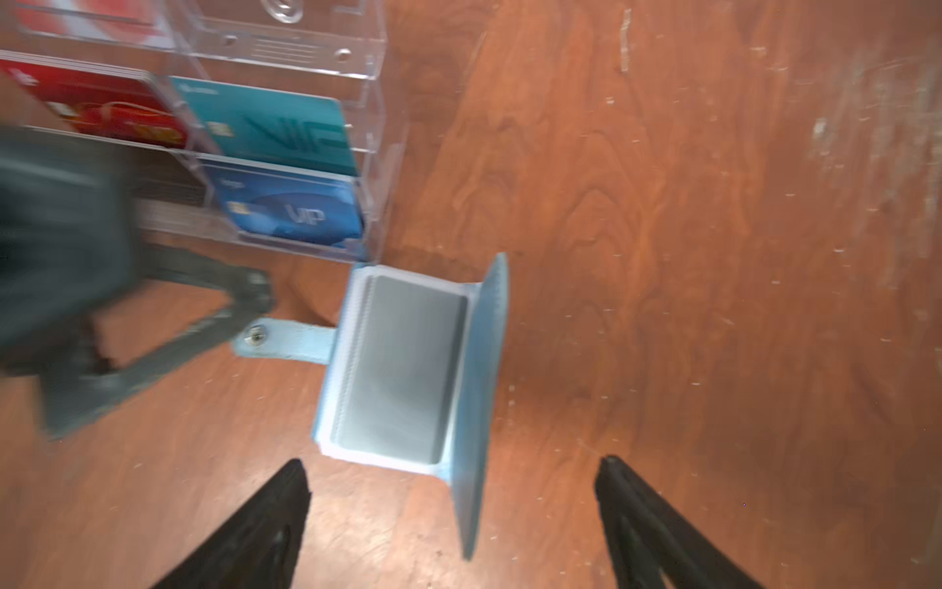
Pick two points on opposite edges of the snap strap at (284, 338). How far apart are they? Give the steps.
Actual span ≈ 2.2 cm
Edge pixels: (282, 359), (286, 320)
Span in the image = sqrt((286 - 282)^2 + (359 - 320)^2) = 39 px
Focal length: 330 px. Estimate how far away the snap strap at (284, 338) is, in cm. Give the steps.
Depth = focal length * actual span / span in the image = 330 * 2.2 / 39 = 18.6 cm
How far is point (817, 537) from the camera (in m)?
0.182
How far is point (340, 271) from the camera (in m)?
0.219
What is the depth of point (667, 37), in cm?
24.4
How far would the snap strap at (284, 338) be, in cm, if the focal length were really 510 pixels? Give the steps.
Depth = focal length * actual span / span in the image = 510 * 2.2 / 39 = 28.8 cm
